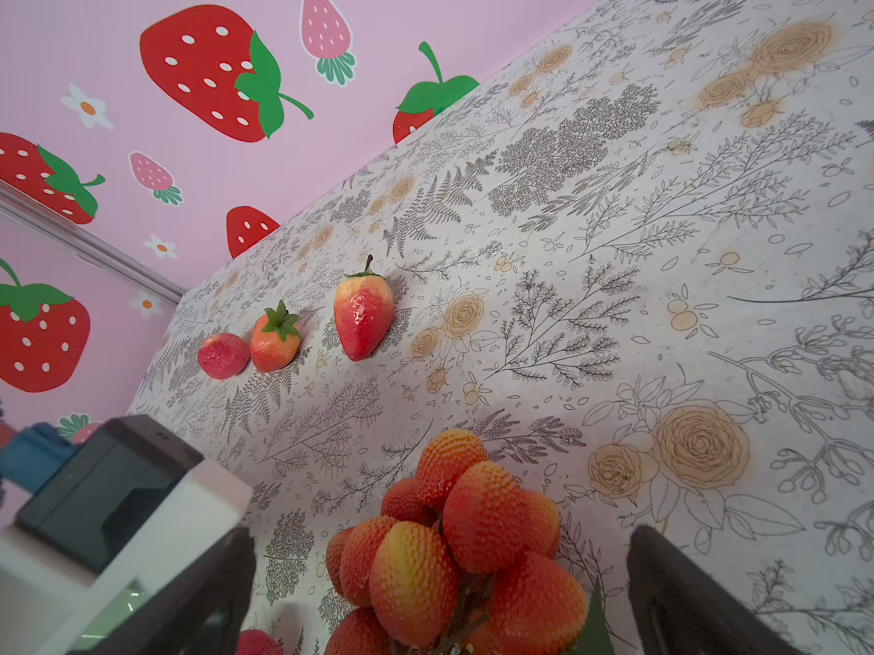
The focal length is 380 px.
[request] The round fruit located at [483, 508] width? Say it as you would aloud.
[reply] thirty-three millimetres
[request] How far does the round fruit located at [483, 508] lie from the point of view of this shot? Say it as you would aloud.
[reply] one hundred forty-nine millimetres
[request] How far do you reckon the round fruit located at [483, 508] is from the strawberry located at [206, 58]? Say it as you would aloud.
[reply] six hundred fifty-three millimetres
